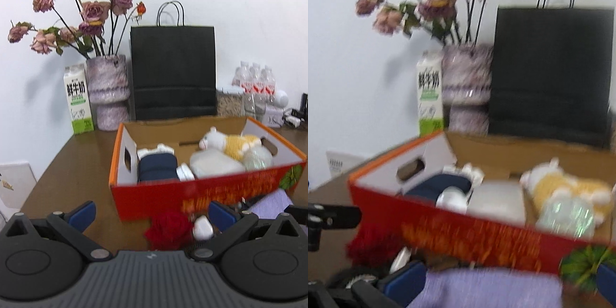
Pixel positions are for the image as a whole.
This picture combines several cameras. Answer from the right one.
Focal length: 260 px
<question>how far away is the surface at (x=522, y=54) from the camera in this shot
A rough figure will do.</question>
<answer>about 52 centimeters</answer>
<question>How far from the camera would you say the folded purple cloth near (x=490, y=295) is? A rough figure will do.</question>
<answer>about 18 centimeters</answer>
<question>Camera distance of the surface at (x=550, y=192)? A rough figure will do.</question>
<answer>about 28 centimeters</answer>
